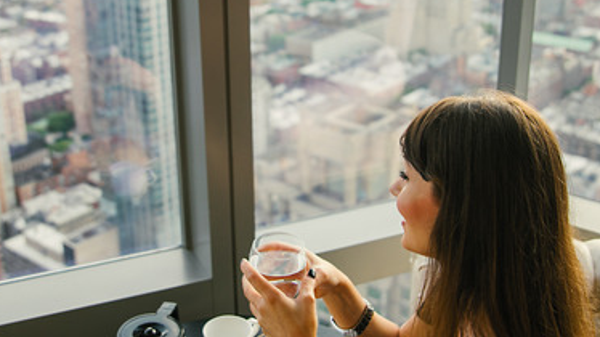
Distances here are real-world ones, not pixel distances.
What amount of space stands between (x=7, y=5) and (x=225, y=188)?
621mm

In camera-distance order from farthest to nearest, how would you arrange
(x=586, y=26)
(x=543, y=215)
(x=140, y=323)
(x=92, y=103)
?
(x=586, y=26)
(x=92, y=103)
(x=140, y=323)
(x=543, y=215)

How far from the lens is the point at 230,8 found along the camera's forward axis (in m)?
1.69

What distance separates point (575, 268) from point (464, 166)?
259 mm

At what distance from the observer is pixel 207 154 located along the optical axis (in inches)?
69.8

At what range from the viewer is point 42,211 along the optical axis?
182cm

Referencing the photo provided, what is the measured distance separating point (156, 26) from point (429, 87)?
84 centimetres

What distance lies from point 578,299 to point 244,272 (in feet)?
1.71

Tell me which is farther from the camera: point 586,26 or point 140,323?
point 586,26

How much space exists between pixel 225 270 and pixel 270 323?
65 cm

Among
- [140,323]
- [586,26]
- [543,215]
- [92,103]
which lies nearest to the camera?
[543,215]

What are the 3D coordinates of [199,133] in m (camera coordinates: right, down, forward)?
(-0.23, -0.08, 1.79)

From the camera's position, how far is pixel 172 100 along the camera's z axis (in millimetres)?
1878

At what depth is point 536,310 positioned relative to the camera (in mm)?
1176

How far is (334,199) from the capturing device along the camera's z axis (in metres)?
2.20

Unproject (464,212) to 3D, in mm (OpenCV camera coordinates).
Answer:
(232, 63, 1141)

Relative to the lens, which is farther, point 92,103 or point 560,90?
point 560,90

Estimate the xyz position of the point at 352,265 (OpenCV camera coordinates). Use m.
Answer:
(0.13, 0.25, 2.04)

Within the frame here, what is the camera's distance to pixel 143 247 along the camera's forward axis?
1.97 meters

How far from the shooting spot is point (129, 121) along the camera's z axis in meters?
1.87

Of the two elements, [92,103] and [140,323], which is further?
[92,103]

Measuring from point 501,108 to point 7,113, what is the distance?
1.10 metres

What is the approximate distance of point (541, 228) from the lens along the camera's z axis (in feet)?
3.81
